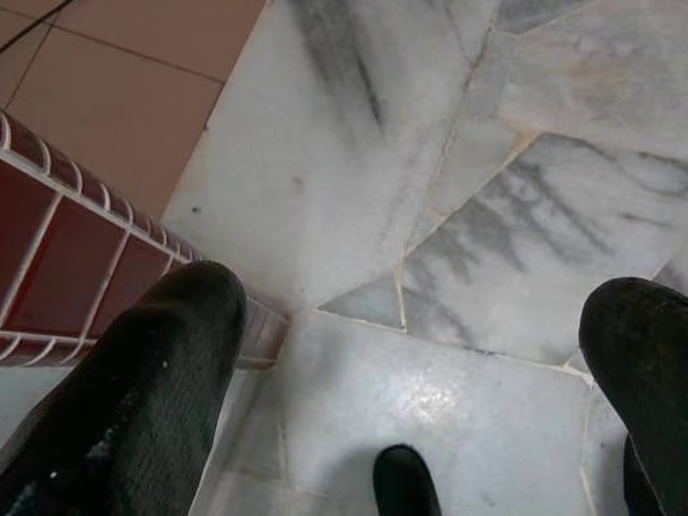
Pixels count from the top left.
Query: From where this photo was taken, how far away is the spot at (356, 58)?
Options: 127.1 cm | 211.9 cm | 45.8 cm | 76.3 cm
Result: 76.3 cm
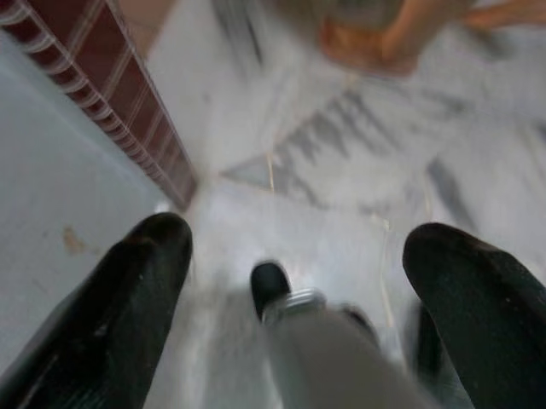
Query: From where this photo was taken, how far away is the spot at (234, 274)?
Options: 63.5 cm | 100.3 cm
Result: 63.5 cm
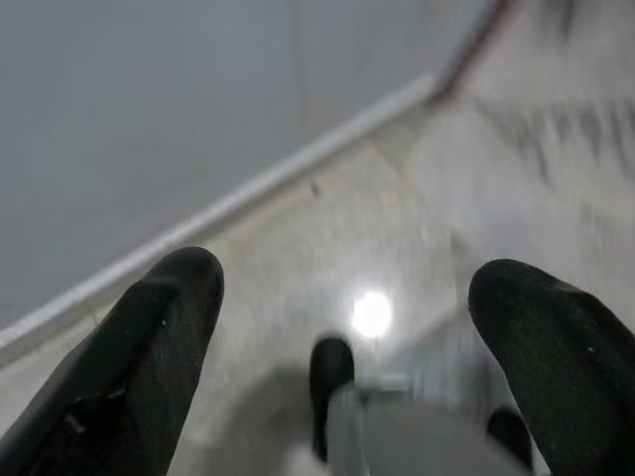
Query: From where this photo was taken, how far away is the spot at (192, 117)?
Options: 66.7 cm | 37.6 cm
Result: 37.6 cm
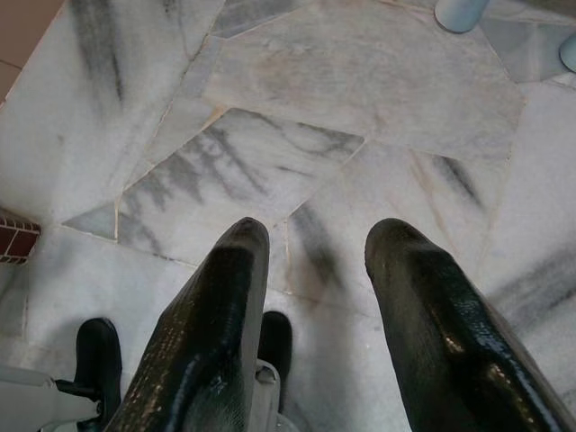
Query: From where this photo was taken, how far away is the spot at (494, 197)?
Options: 35.5 cm | 65.4 cm
Result: 65.4 cm
